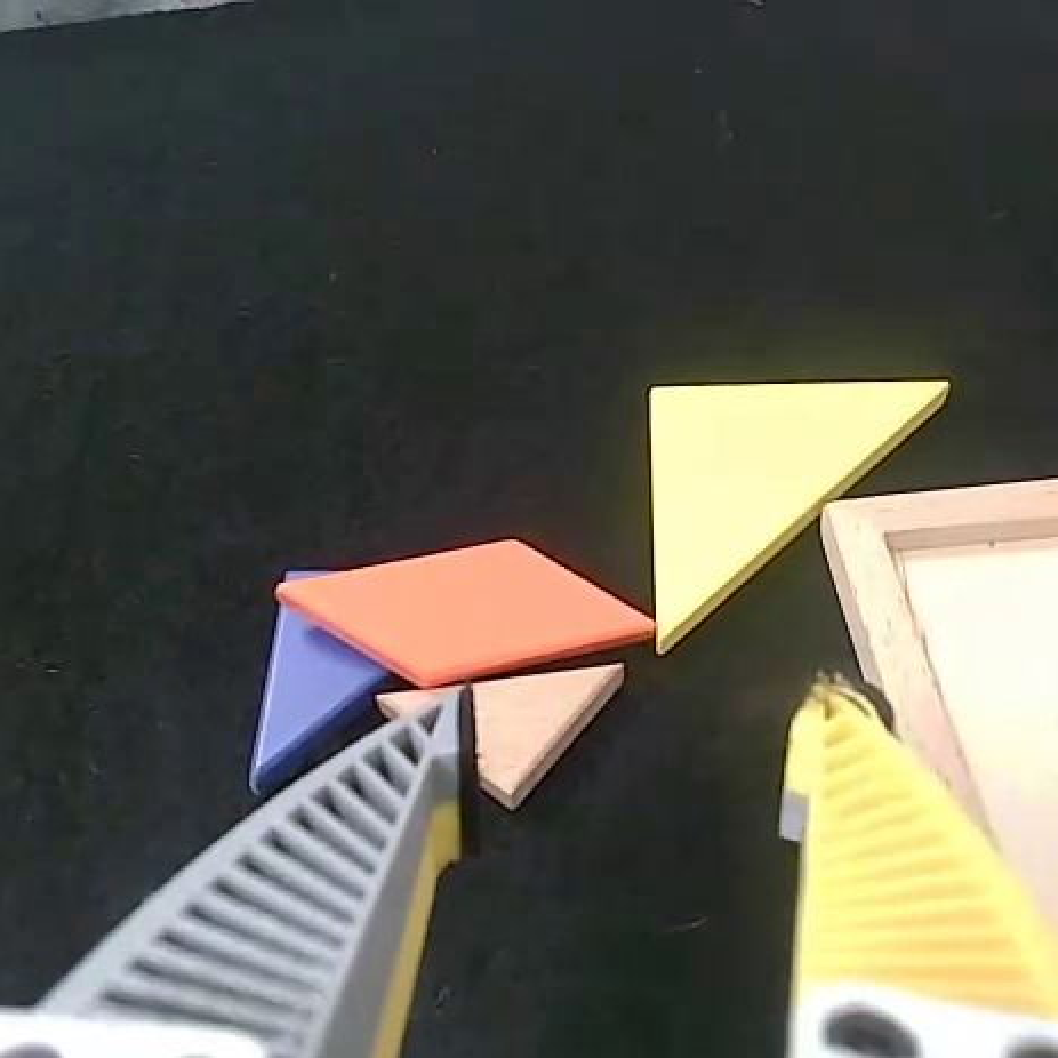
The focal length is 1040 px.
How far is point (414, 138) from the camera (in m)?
0.322
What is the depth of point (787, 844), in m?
0.185
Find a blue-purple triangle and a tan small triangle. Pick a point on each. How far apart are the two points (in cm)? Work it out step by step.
Blue-purple triangle: pixel (309, 698), depth ≈ 20.1 cm
Tan small triangle: pixel (535, 716), depth ≈ 19.6 cm
Offset in the image plane ≈ 4.4 cm
Depth offset = 20.1 − 19.6 = 0.5 cm
Straight-line distance = √(offset in the image plane² + depth offset²) = √(4.4² + 0.5²) = 4.4 cm
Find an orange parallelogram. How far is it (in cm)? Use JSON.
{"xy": [465, 611], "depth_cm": 20.3}
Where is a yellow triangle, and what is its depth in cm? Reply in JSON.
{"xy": [766, 471], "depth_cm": 22.7}
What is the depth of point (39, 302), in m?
0.290
